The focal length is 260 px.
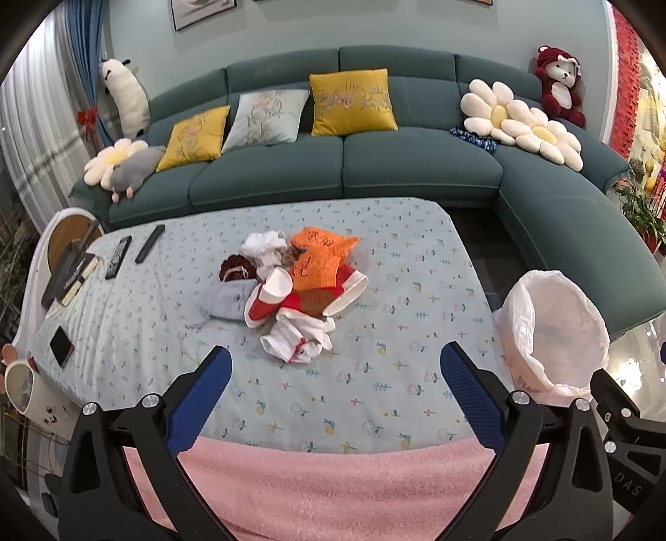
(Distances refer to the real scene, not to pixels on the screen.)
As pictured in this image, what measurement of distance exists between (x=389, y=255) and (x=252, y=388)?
0.338 m

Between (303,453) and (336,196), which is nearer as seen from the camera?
(303,453)

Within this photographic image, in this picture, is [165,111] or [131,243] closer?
[131,243]

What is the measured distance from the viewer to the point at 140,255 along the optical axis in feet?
1.854

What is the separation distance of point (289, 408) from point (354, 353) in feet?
0.393

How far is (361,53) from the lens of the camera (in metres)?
1.082

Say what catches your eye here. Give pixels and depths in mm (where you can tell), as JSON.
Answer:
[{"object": "grey face mask", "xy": [229, 302], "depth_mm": 418}, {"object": "pink blanket", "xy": [333, 487], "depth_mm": 198}, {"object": "orange wrapper", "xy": [319, 258], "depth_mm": 356}, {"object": "phone", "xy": [63, 346]}, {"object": "white plastic bag", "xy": [554, 333]}, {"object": "mug", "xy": [21, 389]}]

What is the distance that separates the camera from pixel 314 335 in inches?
13.89

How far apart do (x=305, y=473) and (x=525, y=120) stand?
5.743ft

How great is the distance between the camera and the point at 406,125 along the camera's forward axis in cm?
120.8

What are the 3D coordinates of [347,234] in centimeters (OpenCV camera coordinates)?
(3.0, -7.7, 54.4)

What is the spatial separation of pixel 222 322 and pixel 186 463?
0.249 m

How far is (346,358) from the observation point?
35.0 centimetres

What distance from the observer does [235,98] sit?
1.244m

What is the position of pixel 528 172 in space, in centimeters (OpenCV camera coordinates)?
(81.5, -40.8, 78.7)

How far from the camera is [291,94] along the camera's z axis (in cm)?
113.8

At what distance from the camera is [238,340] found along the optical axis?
15.08 inches

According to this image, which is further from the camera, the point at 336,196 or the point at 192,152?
the point at 192,152
